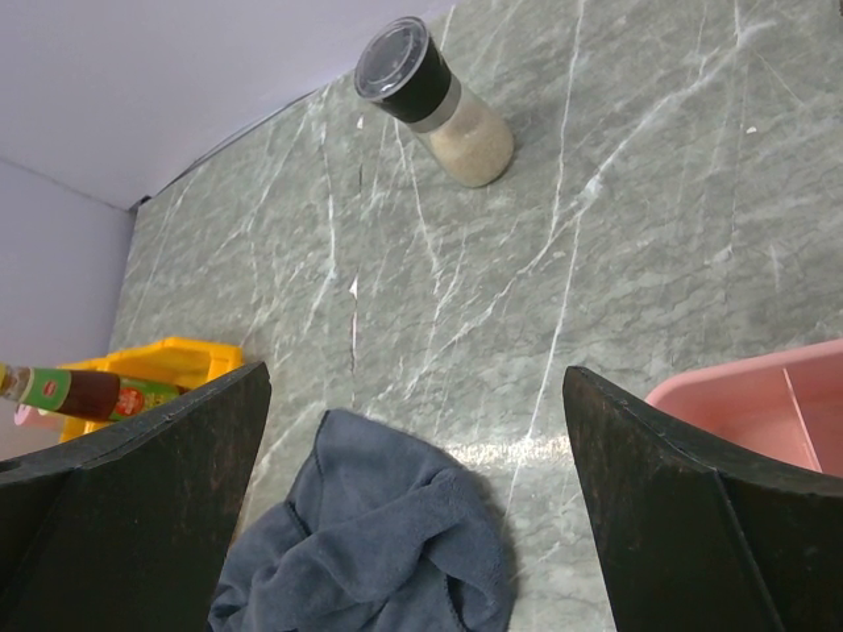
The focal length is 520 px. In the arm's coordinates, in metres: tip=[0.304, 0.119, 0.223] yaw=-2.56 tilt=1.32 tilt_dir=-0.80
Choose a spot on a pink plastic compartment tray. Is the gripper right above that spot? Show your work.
Pink plastic compartment tray: at (773, 404)
Going straight down, the gripper lands at: (636, 451)
Offset right in the image ≈ 0.076 m
Offset up in the image ≈ 0.016 m
Image right, in the arm's axes = (cos(yaw), sin(yaw)) = (cos(-2.56), sin(-2.56)) = (-0.836, -0.549)
Image up, in the arm's axes = (-sin(yaw), cos(yaw)) = (0.549, -0.836)
Move = offset right · image right + offset up · image up = 0.076 · (-0.836, -0.549) + 0.016 · (0.549, -0.836) = (-0.055, -0.055) m
Target = tip + move = (0.304, 0.119) + (-0.055, -0.055) = (0.249, 0.064) m
Distance to move = √((-0.055)² + (-0.055)²) = 0.078 m
Lined up (within 0.02 m)? 0.078 ≥ 0.02, so no
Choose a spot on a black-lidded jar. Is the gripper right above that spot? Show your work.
Black-lidded jar: at (402, 75)
Going straight down, the gripper lands at: (636, 451)
Offset right in the image ≈ -0.075 m
Offset up in the image ≈ 0.226 m
Image right, in the arm's axes = (cos(yaw), sin(yaw)) = (cos(-2.56), sin(-2.56)) = (-0.836, -0.549)
Image up, in the arm's axes = (-sin(yaw), cos(yaw)) = (0.549, -0.836)
Move = offset right · image right + offset up · image up = -0.075 · (-0.836, -0.549) + 0.226 · (0.549, -0.836) = (0.187, -0.148) m
Target = tip + move = (0.304, 0.119) + (0.187, -0.148) = (0.491, -0.029) m
Distance to move = √(0.187² + (-0.148)²) = 0.238 m
Lined up (within 0.02 m)? 0.238 ≥ 0.02, so no
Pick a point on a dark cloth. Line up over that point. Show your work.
Dark cloth: at (382, 543)
Going straight down, the gripper lands at: (636, 451)
Offset right in the image ≈ -0.167 m
Offset up in the image ≈ -0.054 m
Image right, in the arm's axes = (cos(yaw), sin(yaw)) = (cos(-2.56), sin(-2.56)) = (-0.836, -0.549)
Image up, in the arm's axes = (-sin(yaw), cos(yaw)) = (0.549, -0.836)
Move = offset right · image right + offset up · image up = -0.167 · (-0.836, -0.549) + (-0.054) · (0.549, -0.836) = (0.110, 0.137) m
Target = tip + move = (0.304, 0.119) + (0.110, 0.137) = (0.414, 0.256) m
Distance to move = √(0.110² + 0.137²) = 0.176 m
Lined up to begin with (within 0.02 m)? 0.176 ≥ 0.02, so no
